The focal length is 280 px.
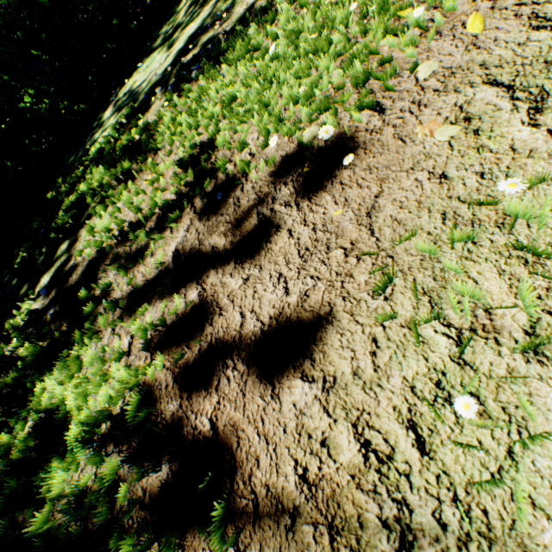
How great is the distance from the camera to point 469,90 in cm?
121

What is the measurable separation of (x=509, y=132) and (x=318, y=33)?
5.58 ft

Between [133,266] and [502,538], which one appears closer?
[502,538]

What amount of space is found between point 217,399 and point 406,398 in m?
0.89

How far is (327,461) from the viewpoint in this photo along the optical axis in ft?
3.35

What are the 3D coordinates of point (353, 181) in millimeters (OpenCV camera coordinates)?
(397, -486, 1419)

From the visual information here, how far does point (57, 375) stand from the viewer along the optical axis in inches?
84.7

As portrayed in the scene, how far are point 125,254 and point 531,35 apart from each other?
2.89m

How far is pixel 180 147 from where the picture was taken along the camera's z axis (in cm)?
268

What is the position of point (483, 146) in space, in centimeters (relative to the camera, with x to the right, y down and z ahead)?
(82, -51, 109)

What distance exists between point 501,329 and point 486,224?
14.9 inches

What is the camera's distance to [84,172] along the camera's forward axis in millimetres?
4016

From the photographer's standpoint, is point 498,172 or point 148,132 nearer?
point 498,172

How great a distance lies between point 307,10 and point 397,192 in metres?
2.09

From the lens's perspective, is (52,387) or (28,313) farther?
(28,313)

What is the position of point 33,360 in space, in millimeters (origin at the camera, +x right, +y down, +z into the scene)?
(-2084, 722, 2369)

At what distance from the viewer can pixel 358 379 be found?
107 centimetres

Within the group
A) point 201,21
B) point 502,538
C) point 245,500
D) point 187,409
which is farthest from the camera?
point 201,21

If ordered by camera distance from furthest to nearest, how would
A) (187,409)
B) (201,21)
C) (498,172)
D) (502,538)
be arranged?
(201,21), (187,409), (498,172), (502,538)

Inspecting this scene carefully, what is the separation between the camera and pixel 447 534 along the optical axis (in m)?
0.78

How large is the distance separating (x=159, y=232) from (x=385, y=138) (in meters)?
1.80

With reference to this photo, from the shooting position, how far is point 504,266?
92 cm

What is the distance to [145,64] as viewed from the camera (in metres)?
4.99
